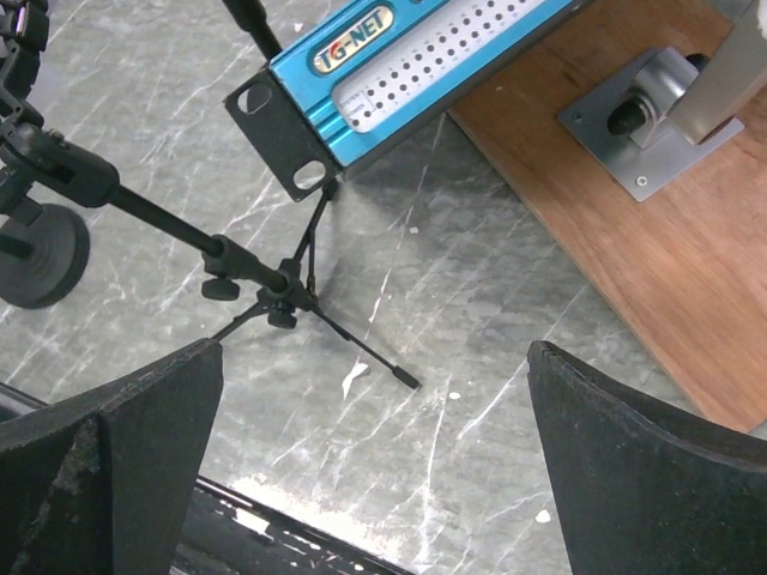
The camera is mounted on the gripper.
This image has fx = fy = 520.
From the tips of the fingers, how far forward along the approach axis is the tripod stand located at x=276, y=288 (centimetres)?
15.7 cm.
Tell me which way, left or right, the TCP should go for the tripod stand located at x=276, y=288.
Left.
